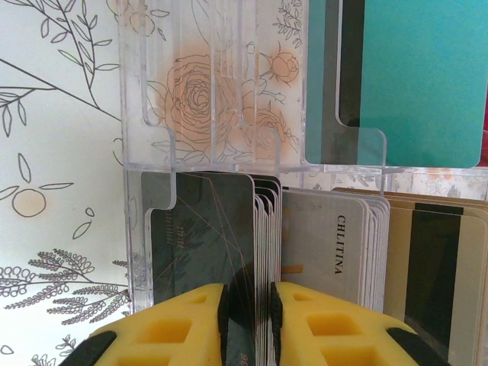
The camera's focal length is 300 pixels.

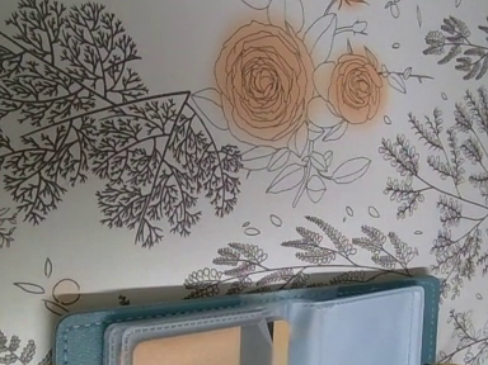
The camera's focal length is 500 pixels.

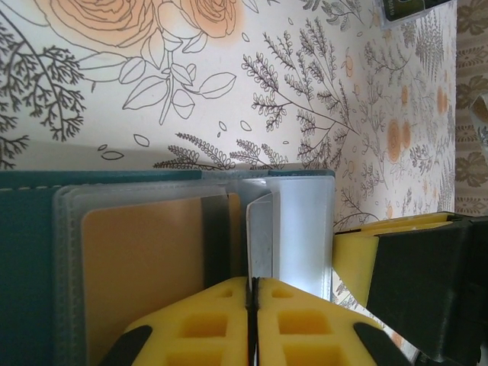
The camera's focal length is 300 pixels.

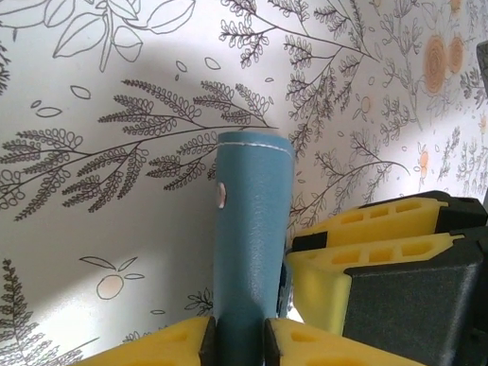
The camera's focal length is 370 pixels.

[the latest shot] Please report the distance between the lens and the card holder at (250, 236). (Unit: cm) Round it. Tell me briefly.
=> Roughly 9 cm.
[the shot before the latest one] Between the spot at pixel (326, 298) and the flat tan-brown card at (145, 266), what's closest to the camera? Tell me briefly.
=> The flat tan-brown card at (145, 266).
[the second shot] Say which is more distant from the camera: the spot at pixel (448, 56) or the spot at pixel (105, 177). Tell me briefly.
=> The spot at pixel (448, 56) is the more distant one.
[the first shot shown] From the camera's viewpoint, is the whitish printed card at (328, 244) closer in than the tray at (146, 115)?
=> Yes
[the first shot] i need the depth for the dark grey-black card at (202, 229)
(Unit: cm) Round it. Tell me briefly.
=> Approximately 10 cm.
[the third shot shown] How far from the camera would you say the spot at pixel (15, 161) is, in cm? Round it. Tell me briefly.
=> About 7 cm.
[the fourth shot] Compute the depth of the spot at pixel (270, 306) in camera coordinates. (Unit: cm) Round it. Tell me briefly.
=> Maybe 9 cm.
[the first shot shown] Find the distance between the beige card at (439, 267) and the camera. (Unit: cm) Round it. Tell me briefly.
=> The camera is 10 cm from the beige card at (439, 267).
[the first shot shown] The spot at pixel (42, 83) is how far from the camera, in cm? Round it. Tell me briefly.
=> Maybe 10 cm.
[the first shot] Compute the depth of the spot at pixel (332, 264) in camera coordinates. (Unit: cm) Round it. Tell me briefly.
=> About 10 cm from the camera.
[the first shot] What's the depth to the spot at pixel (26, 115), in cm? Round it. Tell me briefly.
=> That's 9 cm.
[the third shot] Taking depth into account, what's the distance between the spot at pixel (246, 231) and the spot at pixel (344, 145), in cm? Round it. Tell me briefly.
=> They're about 11 cm apart.
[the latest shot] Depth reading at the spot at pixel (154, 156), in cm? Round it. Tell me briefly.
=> That's 12 cm.
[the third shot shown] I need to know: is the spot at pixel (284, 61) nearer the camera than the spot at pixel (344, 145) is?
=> Yes
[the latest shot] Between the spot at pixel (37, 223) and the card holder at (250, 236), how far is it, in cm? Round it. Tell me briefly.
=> Best guess: 6 cm.
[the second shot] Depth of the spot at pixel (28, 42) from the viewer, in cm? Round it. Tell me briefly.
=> Around 13 cm.
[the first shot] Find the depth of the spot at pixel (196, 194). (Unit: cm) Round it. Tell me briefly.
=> Somewhere near 10 cm.
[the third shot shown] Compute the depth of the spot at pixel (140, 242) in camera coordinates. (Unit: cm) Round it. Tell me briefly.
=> Approximately 8 cm.
